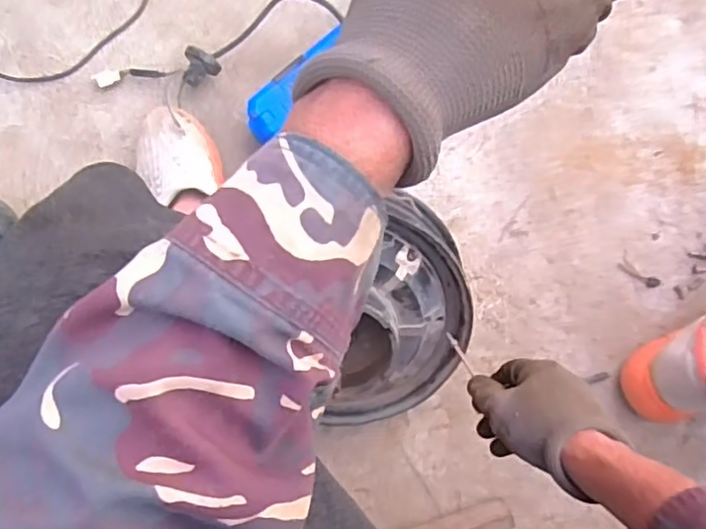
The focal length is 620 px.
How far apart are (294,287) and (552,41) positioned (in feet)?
0.387

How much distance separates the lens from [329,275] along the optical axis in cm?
22.1

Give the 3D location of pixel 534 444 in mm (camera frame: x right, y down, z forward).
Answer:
(131, 135, 470)

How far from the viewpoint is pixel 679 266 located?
2.539 ft

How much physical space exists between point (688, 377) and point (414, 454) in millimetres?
296

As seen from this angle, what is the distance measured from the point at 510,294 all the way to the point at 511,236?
69 mm

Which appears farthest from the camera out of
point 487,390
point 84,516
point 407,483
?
point 407,483

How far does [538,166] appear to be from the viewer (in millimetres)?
789

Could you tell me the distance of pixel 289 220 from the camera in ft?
0.676

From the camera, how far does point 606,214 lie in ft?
2.557

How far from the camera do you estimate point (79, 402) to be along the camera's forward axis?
20.7cm

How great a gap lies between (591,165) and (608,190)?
0.116 feet

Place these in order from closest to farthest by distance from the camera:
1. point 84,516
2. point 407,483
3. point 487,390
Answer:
1. point 84,516
2. point 487,390
3. point 407,483

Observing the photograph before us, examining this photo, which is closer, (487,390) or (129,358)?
(129,358)

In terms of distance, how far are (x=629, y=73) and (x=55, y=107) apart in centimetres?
72.5

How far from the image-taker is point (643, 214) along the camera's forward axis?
0.777 metres

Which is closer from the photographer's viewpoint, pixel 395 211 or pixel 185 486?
pixel 185 486

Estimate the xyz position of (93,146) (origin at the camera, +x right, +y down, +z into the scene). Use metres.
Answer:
(-0.346, -0.154, 0.790)

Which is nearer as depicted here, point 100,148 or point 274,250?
point 274,250

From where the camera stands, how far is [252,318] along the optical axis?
0.205 metres

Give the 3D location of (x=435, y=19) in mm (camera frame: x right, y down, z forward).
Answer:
(25, -78, 209)

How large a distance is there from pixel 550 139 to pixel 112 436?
2.267ft

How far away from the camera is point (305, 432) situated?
10.05 inches
